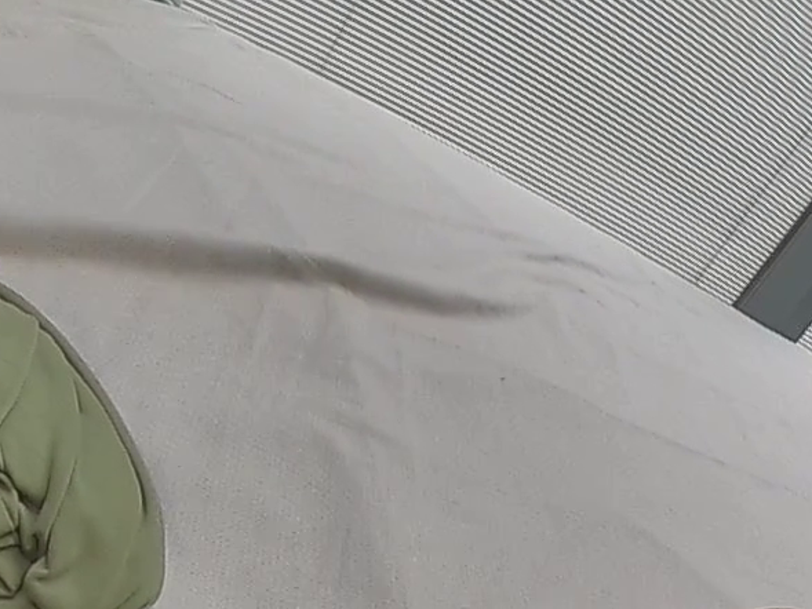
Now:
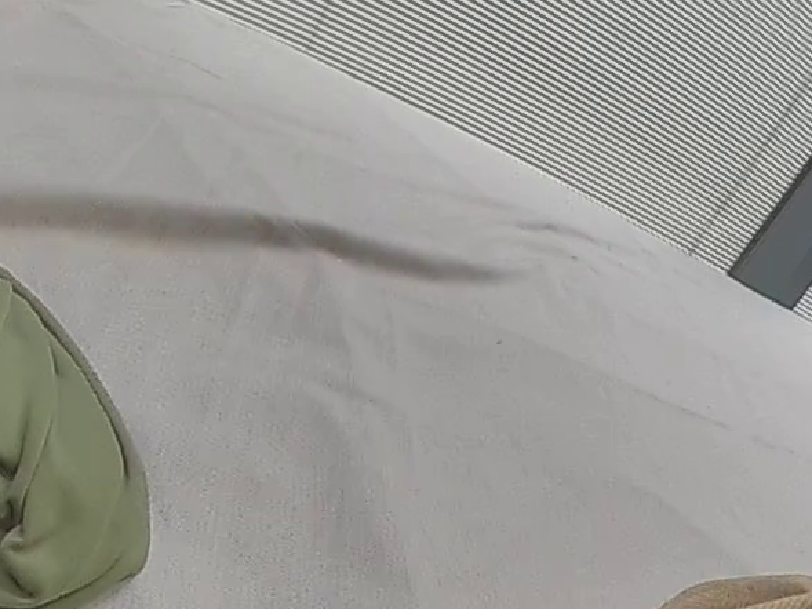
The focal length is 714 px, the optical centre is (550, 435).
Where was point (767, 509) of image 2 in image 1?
[760, 547]
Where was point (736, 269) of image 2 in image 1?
[742, 301]
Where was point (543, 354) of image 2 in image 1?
[546, 391]
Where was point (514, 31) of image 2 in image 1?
[530, 61]
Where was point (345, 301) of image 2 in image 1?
[355, 336]
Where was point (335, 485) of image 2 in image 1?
[341, 521]
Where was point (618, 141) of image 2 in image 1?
[628, 171]
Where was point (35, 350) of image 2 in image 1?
[60, 388]
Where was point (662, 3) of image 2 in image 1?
[676, 37]
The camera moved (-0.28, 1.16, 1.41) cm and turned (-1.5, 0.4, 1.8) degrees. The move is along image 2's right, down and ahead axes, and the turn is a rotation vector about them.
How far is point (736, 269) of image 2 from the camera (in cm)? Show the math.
In image 1: (742, 301)
Lens distortion: small
Corrected for the turn = (742, 301) rotated by (1.5, -0.4, -1.8) degrees = (733, 276)
Disparity in y = 276 - 269 = 7 px, too small to triangulate
Depth by eye ≈ 150.3 cm
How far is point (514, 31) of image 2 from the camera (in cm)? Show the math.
In image 1: (530, 61)
Lens distortion: too large to triangulate
Depth by eye ≈ 107.4 cm
